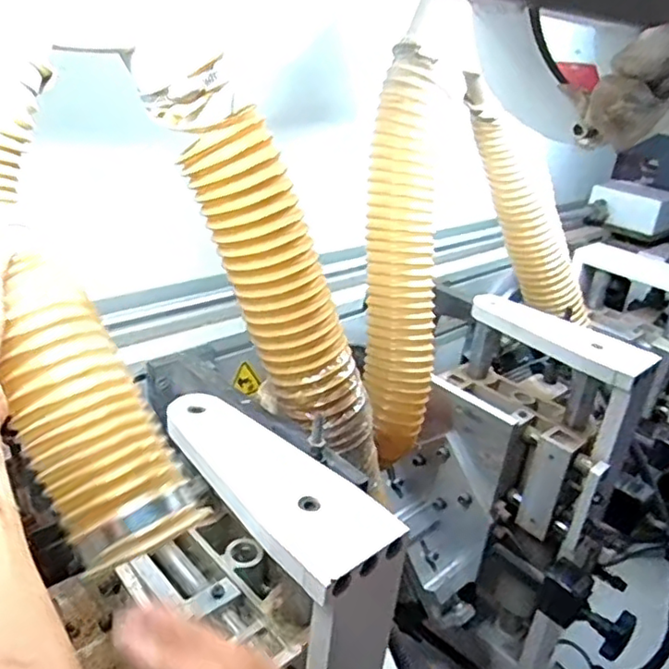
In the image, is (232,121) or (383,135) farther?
(383,135)

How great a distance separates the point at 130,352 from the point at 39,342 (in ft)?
1.167

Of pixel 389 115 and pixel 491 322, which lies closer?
pixel 389 115

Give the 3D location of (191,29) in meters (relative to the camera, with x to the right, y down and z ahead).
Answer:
(-0.168, -0.360, 0.729)

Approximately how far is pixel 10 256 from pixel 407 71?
0.464 meters

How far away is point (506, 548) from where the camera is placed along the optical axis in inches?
32.92

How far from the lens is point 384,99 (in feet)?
2.267

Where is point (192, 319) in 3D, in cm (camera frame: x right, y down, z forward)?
(-17.5, -1.9, 76.4)

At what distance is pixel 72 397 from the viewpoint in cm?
39.6

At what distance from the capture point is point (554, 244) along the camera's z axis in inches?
36.14

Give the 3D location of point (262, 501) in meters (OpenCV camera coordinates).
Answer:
(-0.051, 0.119, 0.441)

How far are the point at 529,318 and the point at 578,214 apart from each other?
2.822 feet

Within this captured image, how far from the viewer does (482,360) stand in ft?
2.895

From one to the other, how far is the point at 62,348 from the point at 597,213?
1412mm

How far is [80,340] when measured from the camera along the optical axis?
407 millimetres

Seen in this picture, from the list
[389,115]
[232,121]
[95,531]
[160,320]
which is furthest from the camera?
[160,320]

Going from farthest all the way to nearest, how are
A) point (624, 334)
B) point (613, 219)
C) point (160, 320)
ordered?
1. point (613, 219)
2. point (624, 334)
3. point (160, 320)

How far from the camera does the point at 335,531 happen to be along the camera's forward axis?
0.422 meters

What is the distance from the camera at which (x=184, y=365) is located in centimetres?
68.5

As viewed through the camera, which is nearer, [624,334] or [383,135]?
[383,135]

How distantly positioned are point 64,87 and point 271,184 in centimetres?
30.3

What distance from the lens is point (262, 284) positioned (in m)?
0.555

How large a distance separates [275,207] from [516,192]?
45.5cm
